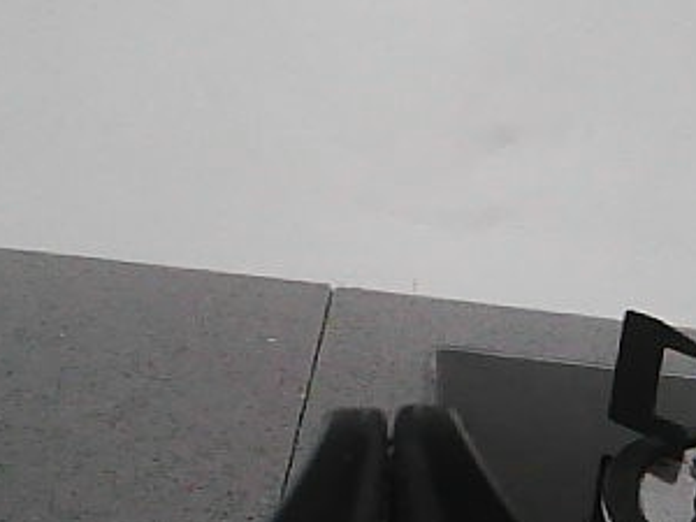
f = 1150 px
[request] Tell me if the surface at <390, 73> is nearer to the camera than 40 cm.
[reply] No
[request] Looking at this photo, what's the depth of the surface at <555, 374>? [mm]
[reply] 566 mm
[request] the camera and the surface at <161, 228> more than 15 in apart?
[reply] Yes
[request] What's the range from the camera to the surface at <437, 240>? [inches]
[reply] 26.5 in
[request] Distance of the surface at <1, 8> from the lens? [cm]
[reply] 64.9 cm
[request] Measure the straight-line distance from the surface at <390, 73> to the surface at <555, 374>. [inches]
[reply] 7.8 in
